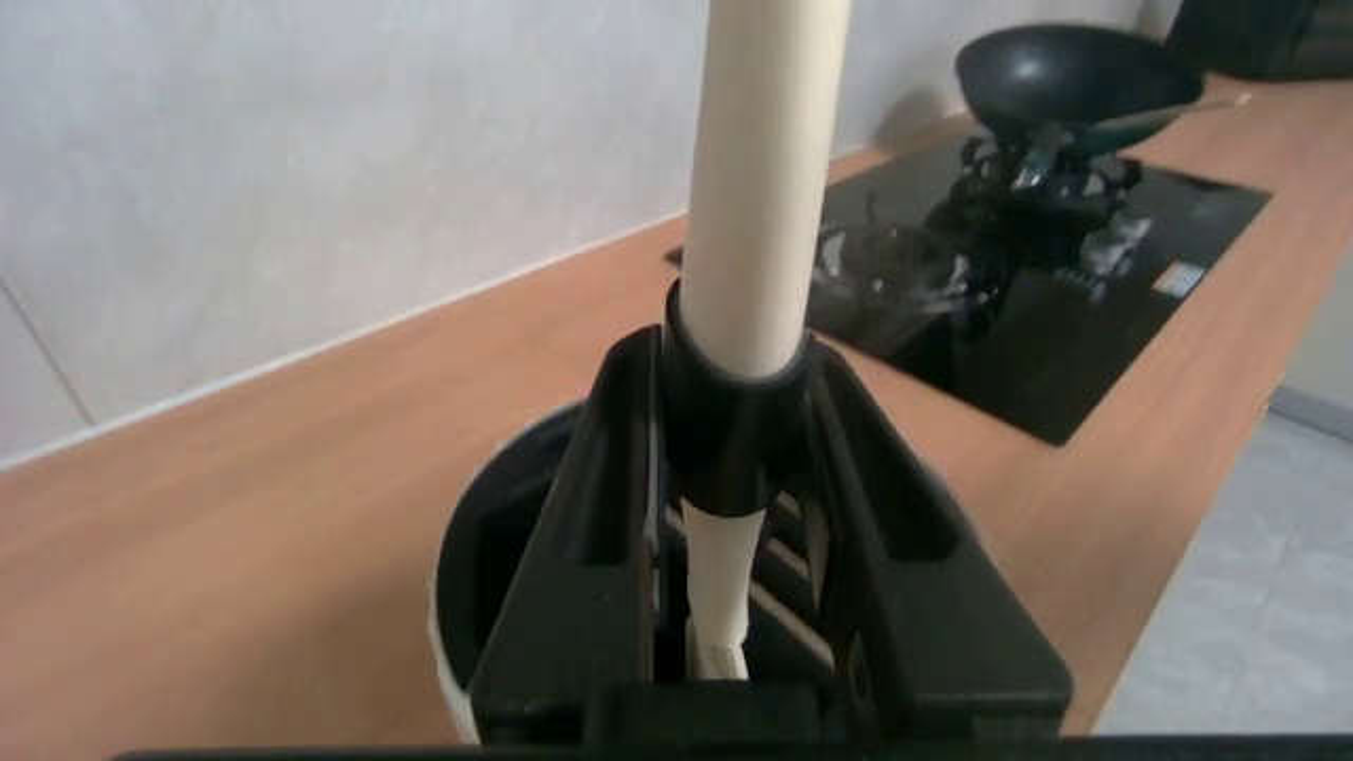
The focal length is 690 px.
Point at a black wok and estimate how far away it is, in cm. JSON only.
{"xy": [1064, 75], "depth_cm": 83.6}
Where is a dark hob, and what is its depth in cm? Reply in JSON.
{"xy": [1017, 320], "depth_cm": 59.0}
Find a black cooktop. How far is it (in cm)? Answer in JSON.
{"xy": [1030, 368], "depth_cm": 54.3}
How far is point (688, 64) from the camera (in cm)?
70.3
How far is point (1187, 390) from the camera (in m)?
0.52
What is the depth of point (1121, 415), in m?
0.50
